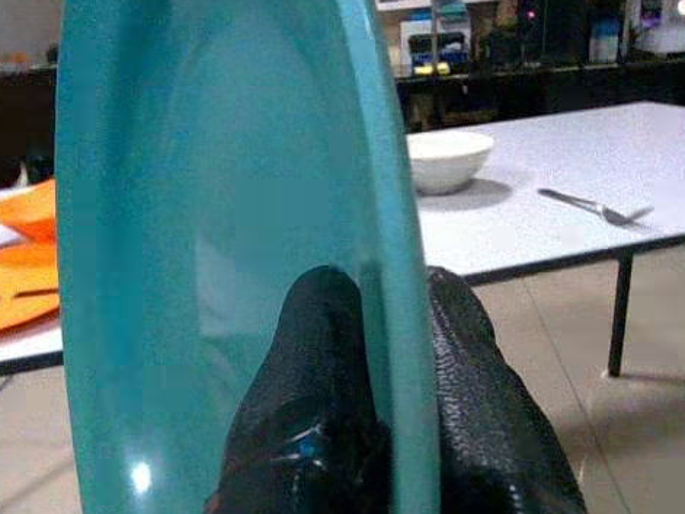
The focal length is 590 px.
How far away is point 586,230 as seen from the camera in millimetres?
600

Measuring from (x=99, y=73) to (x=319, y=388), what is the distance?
0.139 metres

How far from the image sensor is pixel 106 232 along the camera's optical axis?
0.192m

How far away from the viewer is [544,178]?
789 millimetres

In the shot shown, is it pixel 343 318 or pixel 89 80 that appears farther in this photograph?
pixel 89 80

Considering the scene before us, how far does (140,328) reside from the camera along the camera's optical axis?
193 millimetres

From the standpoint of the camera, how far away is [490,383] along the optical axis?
0.220 feet

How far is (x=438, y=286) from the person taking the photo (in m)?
0.082

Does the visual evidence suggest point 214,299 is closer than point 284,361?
No

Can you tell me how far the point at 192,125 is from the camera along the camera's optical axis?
150 mm

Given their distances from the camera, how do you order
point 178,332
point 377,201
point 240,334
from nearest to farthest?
point 377,201
point 240,334
point 178,332

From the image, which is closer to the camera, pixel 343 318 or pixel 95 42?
pixel 343 318

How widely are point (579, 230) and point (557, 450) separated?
1.895 feet

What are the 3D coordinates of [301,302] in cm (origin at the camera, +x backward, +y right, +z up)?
(-7.9, -0.6, -0.6)

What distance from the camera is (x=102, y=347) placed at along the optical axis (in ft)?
0.649

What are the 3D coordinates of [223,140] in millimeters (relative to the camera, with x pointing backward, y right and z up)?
(-135, -28, 27)

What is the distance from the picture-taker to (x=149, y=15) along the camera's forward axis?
147 millimetres

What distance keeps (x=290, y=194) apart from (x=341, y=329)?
0.151 feet

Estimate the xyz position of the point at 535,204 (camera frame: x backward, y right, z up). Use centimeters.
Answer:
(-68.6, 22.2, 6.0)

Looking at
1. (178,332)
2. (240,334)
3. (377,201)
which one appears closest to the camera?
(377,201)

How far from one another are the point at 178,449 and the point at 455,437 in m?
0.141

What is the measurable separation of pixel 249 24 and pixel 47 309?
479 mm

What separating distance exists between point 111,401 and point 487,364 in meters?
0.162
